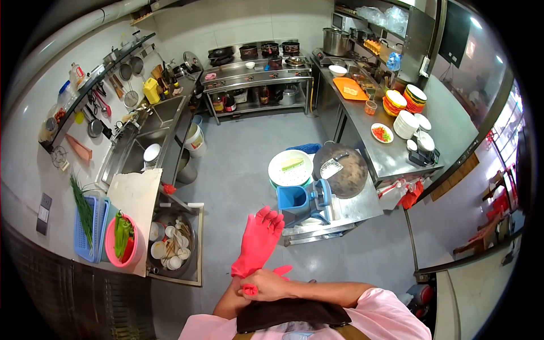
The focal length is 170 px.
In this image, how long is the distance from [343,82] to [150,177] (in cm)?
183.0

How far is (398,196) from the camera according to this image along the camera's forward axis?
3.345ft

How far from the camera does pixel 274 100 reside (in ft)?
7.264

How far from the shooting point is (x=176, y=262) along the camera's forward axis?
131.9 cm

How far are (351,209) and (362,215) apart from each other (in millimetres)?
80

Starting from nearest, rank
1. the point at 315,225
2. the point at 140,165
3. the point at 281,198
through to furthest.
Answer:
the point at 281,198
the point at 315,225
the point at 140,165

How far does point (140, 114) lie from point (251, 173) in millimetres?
1520

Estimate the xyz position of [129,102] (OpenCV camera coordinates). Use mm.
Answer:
(-1518, -771, 1391)

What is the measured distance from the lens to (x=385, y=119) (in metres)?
1.125

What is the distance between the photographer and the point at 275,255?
1442 mm

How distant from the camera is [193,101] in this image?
1.988 metres

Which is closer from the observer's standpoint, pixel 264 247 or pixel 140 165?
pixel 264 247

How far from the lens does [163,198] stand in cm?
190.8

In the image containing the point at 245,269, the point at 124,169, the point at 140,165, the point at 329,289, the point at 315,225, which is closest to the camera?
the point at 329,289

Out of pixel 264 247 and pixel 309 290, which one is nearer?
pixel 309 290

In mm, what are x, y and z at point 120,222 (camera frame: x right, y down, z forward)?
(-833, 297, 714)

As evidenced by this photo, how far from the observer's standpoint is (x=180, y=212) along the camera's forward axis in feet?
5.125

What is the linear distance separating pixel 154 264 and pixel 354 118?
2311mm

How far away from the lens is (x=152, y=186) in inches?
38.30

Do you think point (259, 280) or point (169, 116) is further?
point (169, 116)

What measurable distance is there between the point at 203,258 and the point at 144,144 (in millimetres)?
1251

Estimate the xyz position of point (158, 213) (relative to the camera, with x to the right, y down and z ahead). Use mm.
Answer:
(-1169, 462, 1624)

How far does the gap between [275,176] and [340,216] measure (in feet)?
1.322
